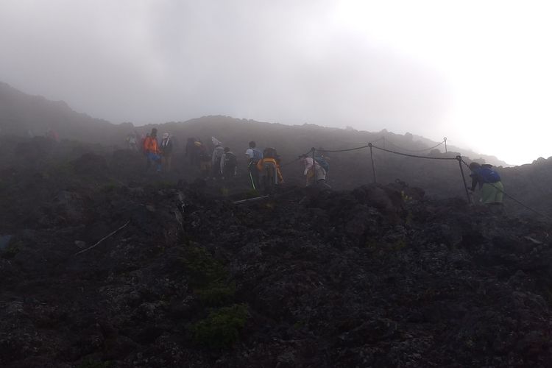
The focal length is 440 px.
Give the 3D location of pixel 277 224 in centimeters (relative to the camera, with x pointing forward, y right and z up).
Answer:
(1183, 3, -109)

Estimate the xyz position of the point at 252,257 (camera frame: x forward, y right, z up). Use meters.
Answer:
(9.74, -0.51, -1.63)

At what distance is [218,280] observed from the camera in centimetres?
897

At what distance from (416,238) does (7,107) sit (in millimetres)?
38481

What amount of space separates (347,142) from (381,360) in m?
25.6

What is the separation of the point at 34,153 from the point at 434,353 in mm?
23217

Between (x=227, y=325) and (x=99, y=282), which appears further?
(x=99, y=282)

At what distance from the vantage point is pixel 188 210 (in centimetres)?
1231

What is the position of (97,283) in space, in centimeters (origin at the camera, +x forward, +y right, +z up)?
(862, -348, -194)

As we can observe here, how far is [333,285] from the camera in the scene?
8.69m

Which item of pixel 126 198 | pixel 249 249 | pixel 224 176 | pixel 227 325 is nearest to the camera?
pixel 227 325

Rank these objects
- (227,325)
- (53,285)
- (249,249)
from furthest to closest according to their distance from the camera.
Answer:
1. (249,249)
2. (53,285)
3. (227,325)

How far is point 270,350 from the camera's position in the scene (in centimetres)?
667

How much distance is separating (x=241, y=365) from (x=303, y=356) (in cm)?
93

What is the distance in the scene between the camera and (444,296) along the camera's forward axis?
25.7ft

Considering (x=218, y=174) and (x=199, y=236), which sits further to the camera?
(x=218, y=174)

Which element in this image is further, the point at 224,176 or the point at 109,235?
the point at 224,176

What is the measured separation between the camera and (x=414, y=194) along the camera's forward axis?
13.9 meters

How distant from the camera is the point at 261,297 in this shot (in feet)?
27.1

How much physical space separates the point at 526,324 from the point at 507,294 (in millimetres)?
940

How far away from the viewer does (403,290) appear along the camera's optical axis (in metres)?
8.27

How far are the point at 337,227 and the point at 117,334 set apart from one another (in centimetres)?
613

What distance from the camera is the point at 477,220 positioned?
1066cm
